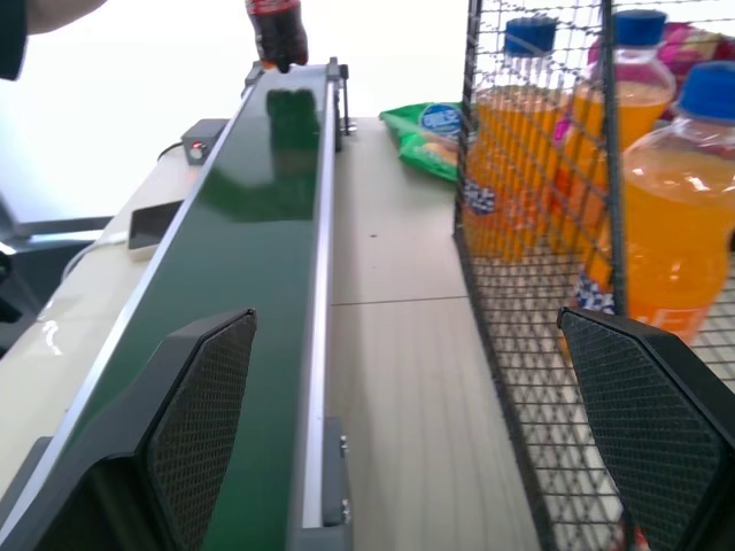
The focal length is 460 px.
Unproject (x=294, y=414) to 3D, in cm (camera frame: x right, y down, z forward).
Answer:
(-2.9, 5.5, 18.0)

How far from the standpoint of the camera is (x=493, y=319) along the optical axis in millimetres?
303

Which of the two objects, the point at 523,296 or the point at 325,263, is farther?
the point at 523,296

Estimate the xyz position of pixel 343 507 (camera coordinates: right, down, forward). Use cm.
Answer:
(-0.7, 7.6, 14.8)

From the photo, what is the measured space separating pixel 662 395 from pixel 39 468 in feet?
0.669

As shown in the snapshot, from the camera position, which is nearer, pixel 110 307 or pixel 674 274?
pixel 674 274

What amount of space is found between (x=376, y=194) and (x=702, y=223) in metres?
0.321

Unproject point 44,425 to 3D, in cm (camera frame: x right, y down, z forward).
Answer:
(-19.0, 8.8, 26.4)

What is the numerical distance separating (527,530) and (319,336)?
0.129 metres

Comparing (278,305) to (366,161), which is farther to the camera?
(366,161)

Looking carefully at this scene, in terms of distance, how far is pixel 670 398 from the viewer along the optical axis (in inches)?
2.63

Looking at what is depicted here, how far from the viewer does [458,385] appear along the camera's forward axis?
270 mm

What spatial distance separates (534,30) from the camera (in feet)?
0.829

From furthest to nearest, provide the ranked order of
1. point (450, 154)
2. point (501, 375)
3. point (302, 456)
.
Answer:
point (450, 154), point (501, 375), point (302, 456)

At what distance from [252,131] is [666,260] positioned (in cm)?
37.0

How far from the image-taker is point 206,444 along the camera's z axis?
0.238ft

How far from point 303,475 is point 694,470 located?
12.2 centimetres

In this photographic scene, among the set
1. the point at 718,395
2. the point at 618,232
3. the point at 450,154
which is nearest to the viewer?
the point at 718,395

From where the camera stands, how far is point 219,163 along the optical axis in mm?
381

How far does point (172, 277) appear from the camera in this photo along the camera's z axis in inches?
9.97

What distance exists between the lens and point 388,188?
1.569ft

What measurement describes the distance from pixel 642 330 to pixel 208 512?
3.15 inches

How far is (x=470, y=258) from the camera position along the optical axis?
352 millimetres
